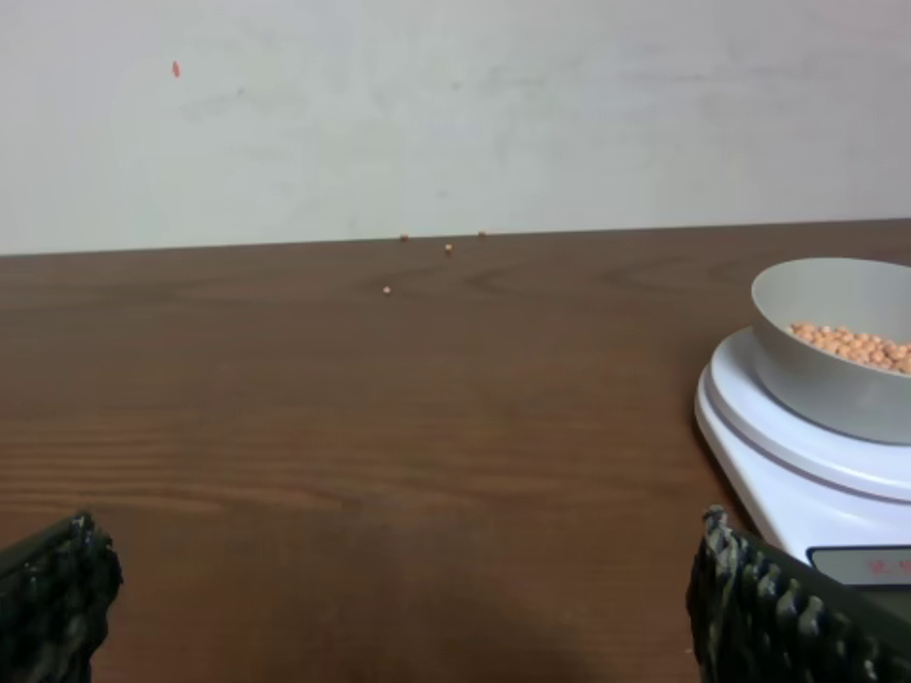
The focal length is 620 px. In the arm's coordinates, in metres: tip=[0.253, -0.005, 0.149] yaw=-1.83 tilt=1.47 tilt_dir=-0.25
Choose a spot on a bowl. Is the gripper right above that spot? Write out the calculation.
Bowl: pixel (885, 300)
Going straight down, the gripper lands: below the picture
Offset right in the picture ≈ 0.257 m
Offset up in the picture ≈ 0.237 m
Picture right, in the arm's axes = (cos(yaw), sin(yaw)) = (cos(-1.83), sin(-1.83)) = (-0.256, -0.967)
Picture up, in the arm's axes = (-sin(yaw), cos(yaw)) = (0.967, -0.256)
Move = offset right * picture right + offset up * picture up = 0.257 * (-0.256, -0.967) + 0.237 * (0.967, -0.256) = (0.163, -0.309) m
Goal = tip + move = (0.253, -0.005) + (0.163, -0.309) = (0.416, -0.314) m
Distance to move = sqrt(0.163^2 + (-0.309)^2) = 0.349 m
Lined up (within 0.02 m)? 0.349 >= 0.02, so no
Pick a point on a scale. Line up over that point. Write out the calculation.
Scale: pixel (889, 513)
Going straight down, the gripper lands: below the picture
Offset right in the picture ≈ 0.204 m
Offset up in the picture ≈ 0.127 m
Picture right, in the arm's axes = (cos(yaw), sin(yaw)) = (cos(-1.83), sin(-1.83)) = (-0.256, -0.967)
Picture up, in the arm's axes = (-sin(yaw), cos(yaw)) = (0.967, -0.256)
Move = offset right * picture right + offset up * picture up = 0.204 * (-0.256, -0.967) + 0.127 * (0.967, -0.256) = (0.071, -0.230) m
Goal = tip + move = (0.253, -0.005) + (0.071, -0.230) = (0.324, -0.235) m
Distance to move = sqrt(0.071^2 + (-0.230)^2) = 0.241 m
Lined up before the move (within 0.02 m)? 0.241 >= 0.02, so no
